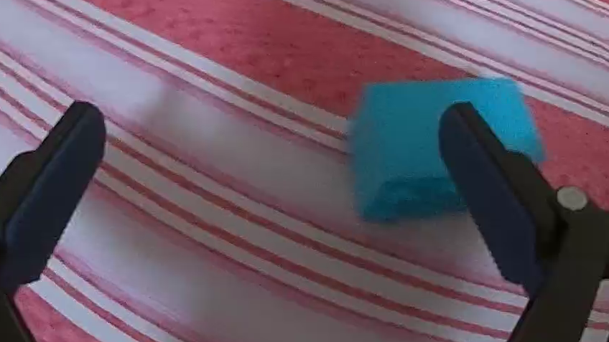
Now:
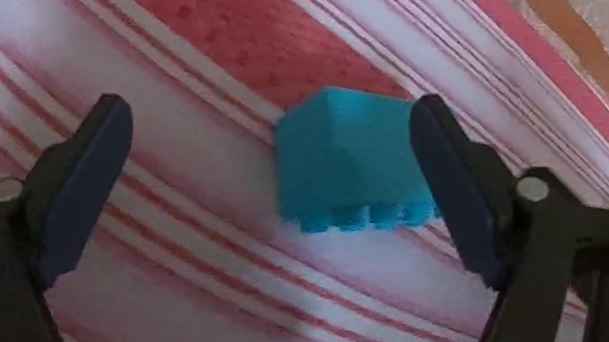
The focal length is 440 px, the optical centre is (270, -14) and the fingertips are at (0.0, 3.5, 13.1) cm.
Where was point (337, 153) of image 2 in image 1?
[389, 149]
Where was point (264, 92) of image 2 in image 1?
[335, 109]
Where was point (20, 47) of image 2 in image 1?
[117, 111]
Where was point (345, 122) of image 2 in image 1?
[396, 119]
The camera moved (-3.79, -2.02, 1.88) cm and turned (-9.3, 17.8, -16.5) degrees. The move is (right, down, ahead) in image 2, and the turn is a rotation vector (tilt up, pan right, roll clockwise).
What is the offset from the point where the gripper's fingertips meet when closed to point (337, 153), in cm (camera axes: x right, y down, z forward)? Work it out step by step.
In image 1: (389, 149)
Lens distortion: significant, but it mostly cancels in the depth
With the camera's turn undone = (389, 149) rotated by (9.3, -17.8, 16.5) degrees = (211, 76)
Disparity in x = 211 - 337 = -126 px
Pixels from centre = 211 - 270 = -59 px
Depth = (focal length * move right - pixels from centre * move ahead) / disparity = (440 * (-3.79) - (-59) * 1.88) / (-126) = (-1667.6 - (-110.92)) / (-126) = -1556.68 / (-126) = 12.4 cm
Right of the camera ~ 2.0 cm
Down from the camera ~ 5.0 cm
Offset = (right, down, depth) - fingertips = (2.0, 5.0, 12.4) - (0.0, 3.5, 13.1) = (2.0, 1.5, -0.7) cm
Between the fingers? maybe
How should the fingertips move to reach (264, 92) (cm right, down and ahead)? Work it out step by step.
In image 1: (335, 109)
Lens distortion: small
With the camera's turn undone = (335, 109) rotated by (9.3, -17.8, 16.5) degrees = (172, 30)
Disparity in x = 172 - 264 = -92 px
Pixels from centre = 172 - 270 = -98 px
Depth = (focal length * move right - pixels from centre * move ahead) / disparity = (440 * (-3.79) - (-98) * 1.88) / (-92) = (-1667.6 - (-184.24)) / (-92) = -1483.36 / (-92) = 16.1 cm
Right of the camera = (x - centre x) * depth / focal length = (264 - 270) * 16.1 / 440 = -0.2 cm
Down from the camera = (y - centre y) * depth / focal length = (92 - (-14)) * 16.1 / 440 = 3.9 cm
Offset = (right, down, depth) - fingertips = (-0.2, 3.9, 16.1) - (0.0, 3.5, 13.1) = (-0.2, 0.4, 3.0) cm
Between the fingers? no
